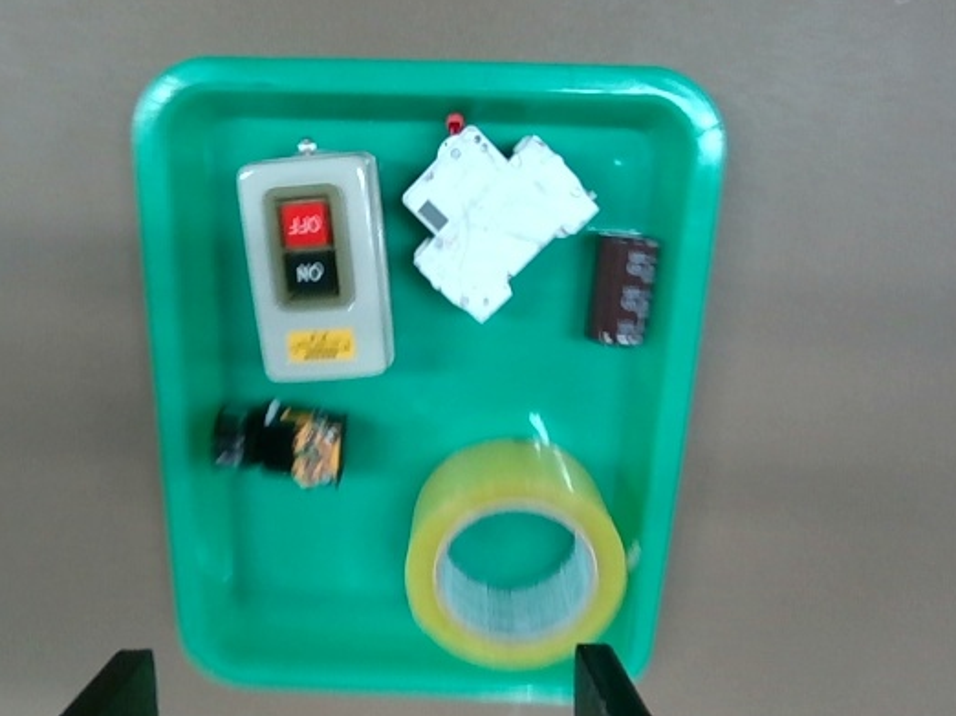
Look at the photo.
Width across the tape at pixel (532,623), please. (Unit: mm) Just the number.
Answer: 106
